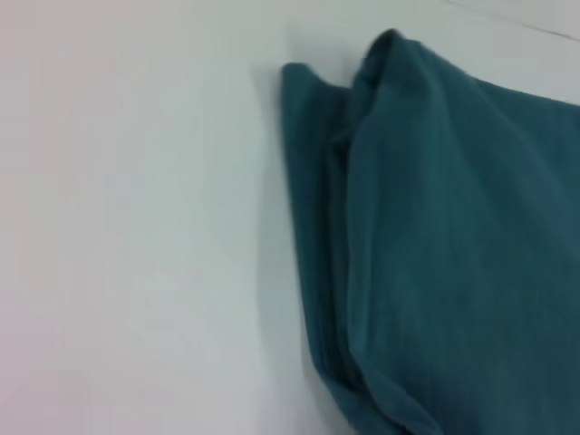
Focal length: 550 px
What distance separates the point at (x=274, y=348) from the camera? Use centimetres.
~21.2 centimetres

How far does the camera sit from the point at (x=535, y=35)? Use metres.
~0.381 metres

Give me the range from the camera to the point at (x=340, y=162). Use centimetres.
~26.2 centimetres

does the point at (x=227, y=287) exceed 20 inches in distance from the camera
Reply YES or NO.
NO

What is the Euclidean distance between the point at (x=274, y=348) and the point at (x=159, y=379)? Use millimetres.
~44 millimetres

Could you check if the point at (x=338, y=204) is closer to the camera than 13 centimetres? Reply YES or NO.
NO

